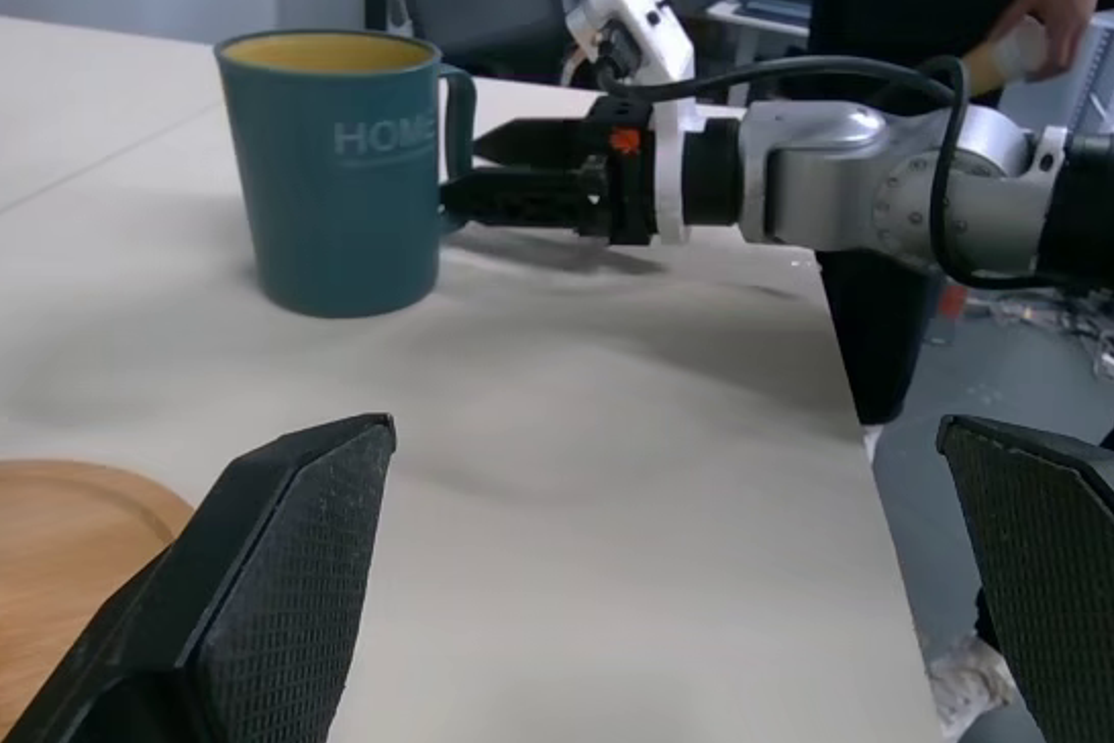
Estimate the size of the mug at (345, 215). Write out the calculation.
True size ~ 12.0 cm
Endpoints: (345, 31), (345, 315)
Apparent size = 315 - 31 = 284 px
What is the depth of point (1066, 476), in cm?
7.7
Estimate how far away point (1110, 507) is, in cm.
7.3
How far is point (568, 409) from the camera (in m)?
0.29
